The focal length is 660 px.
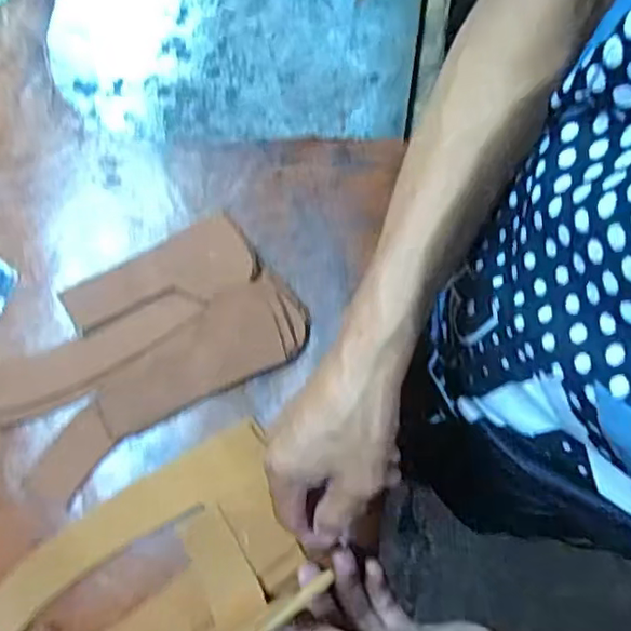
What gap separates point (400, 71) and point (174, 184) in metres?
0.190

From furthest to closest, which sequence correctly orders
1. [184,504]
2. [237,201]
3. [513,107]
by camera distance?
[237,201], [184,504], [513,107]

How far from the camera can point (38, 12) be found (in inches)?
20.30

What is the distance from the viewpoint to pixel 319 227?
19.12 inches

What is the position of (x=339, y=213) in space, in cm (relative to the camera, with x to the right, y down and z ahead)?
(1.7, -7.4, 48.6)

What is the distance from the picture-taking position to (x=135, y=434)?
453mm

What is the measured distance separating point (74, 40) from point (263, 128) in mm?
166

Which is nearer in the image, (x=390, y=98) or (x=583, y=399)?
(x=583, y=399)

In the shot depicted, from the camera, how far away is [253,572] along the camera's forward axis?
0.431 meters

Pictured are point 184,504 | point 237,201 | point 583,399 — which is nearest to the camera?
point 583,399

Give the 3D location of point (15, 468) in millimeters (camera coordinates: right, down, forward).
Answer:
(-205, 104, 445)

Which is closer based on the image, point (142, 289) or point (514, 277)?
point (514, 277)

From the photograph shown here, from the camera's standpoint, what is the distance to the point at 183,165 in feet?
1.619

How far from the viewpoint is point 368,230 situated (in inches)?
18.89

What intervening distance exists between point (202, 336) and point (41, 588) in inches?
7.68

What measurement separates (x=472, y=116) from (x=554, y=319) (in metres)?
0.109

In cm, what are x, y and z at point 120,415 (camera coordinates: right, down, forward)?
(-13.5, 6.9, 45.5)

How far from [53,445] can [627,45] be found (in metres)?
0.403

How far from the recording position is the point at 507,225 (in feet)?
1.203

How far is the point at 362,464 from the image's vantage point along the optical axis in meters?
0.359

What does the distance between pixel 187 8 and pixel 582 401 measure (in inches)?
16.39

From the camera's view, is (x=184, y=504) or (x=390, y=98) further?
(x=390, y=98)

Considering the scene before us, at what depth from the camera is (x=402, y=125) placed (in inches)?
19.51
